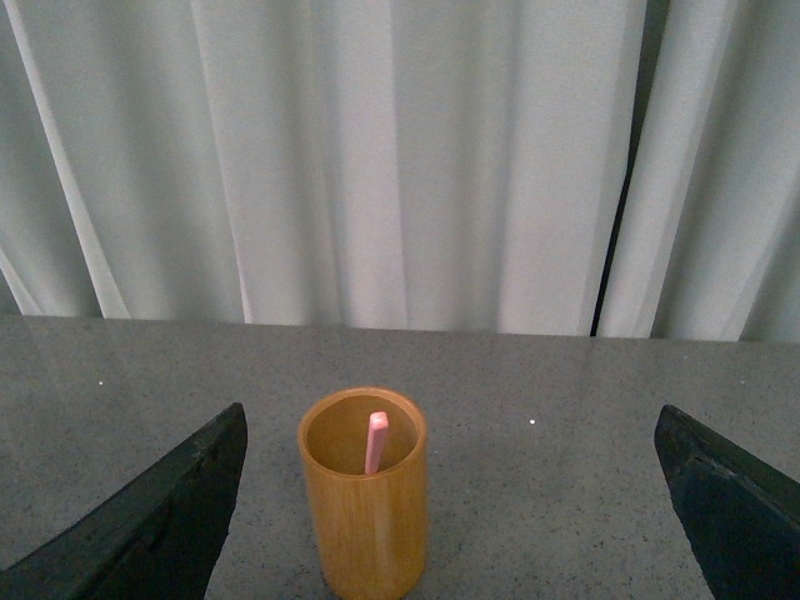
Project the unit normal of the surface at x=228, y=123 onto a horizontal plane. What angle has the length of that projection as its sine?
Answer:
about 87°
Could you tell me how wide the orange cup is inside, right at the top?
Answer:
about 74 mm
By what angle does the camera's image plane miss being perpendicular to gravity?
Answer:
about 62°
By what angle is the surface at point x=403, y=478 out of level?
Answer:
about 88°
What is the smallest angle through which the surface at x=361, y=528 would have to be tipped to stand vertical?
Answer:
about 1°
